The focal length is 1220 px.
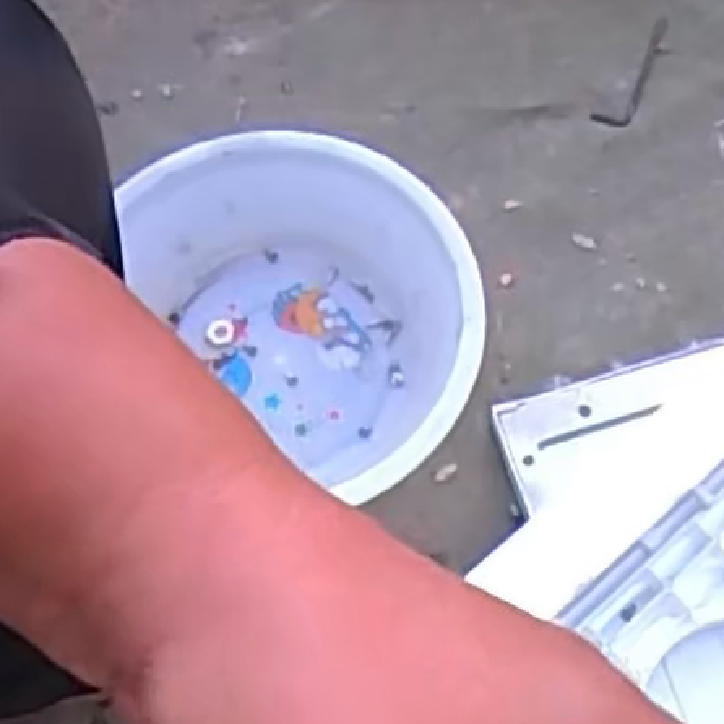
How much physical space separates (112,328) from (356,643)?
77mm

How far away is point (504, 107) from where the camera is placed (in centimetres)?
86.7

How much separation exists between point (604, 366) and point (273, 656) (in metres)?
0.60

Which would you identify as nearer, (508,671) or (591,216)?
(508,671)

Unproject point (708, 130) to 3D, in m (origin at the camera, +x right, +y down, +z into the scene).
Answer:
(0.244, -0.163, 0.836)

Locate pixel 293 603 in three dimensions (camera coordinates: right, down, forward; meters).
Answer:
(-0.011, 0.039, 0.208)

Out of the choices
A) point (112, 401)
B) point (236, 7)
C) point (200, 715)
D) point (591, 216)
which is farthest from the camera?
point (236, 7)

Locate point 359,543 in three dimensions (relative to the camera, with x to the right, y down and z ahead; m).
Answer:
(0.000, 0.032, 0.224)

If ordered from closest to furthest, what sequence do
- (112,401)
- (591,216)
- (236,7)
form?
1. (112,401)
2. (591,216)
3. (236,7)

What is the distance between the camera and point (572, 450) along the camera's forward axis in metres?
0.75

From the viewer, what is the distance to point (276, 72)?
91.0 centimetres

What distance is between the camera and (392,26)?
2.980 ft

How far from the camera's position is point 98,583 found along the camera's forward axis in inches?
8.70

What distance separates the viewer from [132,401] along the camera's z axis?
0.23 meters

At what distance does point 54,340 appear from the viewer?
0.757 feet

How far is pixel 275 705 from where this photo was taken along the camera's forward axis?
20.0 cm

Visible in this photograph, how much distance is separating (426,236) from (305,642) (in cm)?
58.9

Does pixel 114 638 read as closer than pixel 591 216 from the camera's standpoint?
Yes

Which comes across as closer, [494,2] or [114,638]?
[114,638]

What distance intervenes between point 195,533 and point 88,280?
5.8 centimetres

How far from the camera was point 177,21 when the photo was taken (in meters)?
0.96

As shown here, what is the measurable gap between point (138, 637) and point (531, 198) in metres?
0.67

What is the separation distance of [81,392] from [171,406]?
0.02 m
